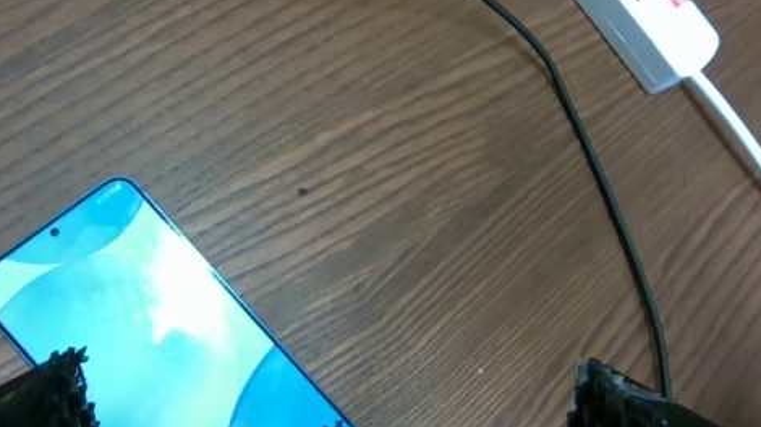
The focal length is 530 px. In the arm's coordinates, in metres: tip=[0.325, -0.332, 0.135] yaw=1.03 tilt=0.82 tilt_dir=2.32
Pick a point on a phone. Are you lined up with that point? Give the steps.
Phone: pixel (224, 424)
Where the gripper would land if lowered straight down: (239, 383)
Gap right in the picture ≈ -0.005 m
Gap up in the picture ≈ -0.016 m
Picture right, in the arm's axes = (cos(yaw), sin(yaw)) = (cos(1.03), sin(1.03)) = (0.515, 0.857)
Picture up, in the arm's axes = (-sin(yaw), cos(yaw)) = (-0.857, 0.515)
Move = gap right * picture right + gap up * picture up = -0.005 * (0.515, 0.857) + (-0.016) * (-0.857, 0.515) = (0.011, -0.013) m
Target = tip + move = (0.325, -0.332) + (0.011, -0.013) = (0.336, -0.345) m
Length of the move = sqrt(0.011^2 + (-0.013)^2) = 0.017 m
Lined up (within 0.02 m)? 0.017 < 0.02, so yes
